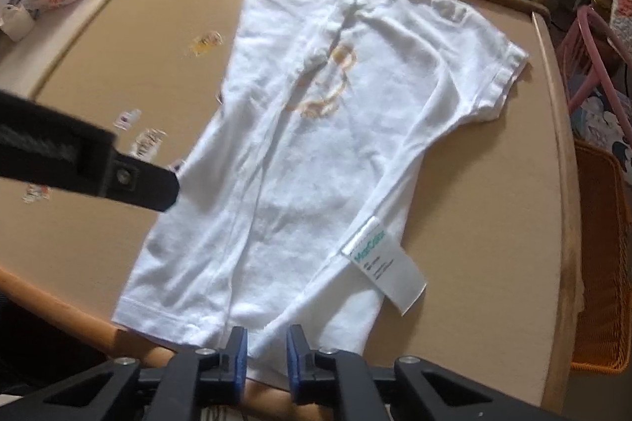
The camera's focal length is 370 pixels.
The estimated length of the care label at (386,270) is 4.8 centimeters.
